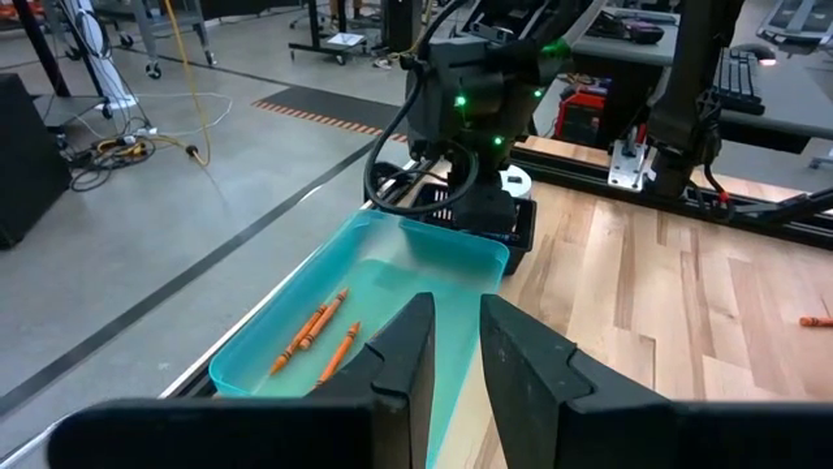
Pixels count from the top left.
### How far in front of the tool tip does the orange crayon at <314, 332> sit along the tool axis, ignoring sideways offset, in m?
Approximately 0.262 m.

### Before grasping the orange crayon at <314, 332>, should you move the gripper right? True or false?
False.

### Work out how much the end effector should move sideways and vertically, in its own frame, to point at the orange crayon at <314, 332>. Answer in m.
0.116 m left, 0.174 m down.

